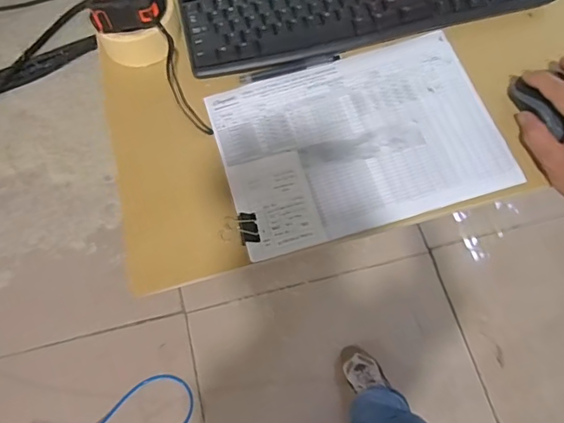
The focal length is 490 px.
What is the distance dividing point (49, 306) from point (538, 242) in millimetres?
1528

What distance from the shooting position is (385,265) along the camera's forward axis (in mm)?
1520

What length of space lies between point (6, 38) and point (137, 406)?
1484mm

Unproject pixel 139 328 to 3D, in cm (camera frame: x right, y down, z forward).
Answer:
(-44.4, 36.3, 150.2)

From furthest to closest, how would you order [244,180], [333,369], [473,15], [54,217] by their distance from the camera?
[54,217] > [333,369] > [473,15] > [244,180]

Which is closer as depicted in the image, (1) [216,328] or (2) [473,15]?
(2) [473,15]

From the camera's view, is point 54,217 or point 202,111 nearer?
point 202,111

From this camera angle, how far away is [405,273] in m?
1.524

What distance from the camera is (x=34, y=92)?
1832 mm

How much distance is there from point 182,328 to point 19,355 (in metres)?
0.533

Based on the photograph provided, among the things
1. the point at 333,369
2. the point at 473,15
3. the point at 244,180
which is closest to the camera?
the point at 244,180

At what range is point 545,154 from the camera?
1.667 feet

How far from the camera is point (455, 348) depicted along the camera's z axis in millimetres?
1466

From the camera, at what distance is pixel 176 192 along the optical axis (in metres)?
0.528

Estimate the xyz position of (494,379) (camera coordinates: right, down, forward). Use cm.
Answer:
(60.5, 48.2, 143.3)

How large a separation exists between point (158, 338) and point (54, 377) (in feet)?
1.145

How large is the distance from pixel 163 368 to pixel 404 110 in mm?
1164

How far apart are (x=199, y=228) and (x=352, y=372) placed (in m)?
1.006

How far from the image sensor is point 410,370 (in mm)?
1425

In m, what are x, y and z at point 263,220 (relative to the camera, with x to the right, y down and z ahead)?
(-0.020, 0.010, 0.506)

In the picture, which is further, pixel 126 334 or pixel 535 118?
pixel 126 334

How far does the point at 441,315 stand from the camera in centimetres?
149.3

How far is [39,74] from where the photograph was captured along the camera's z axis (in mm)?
1821
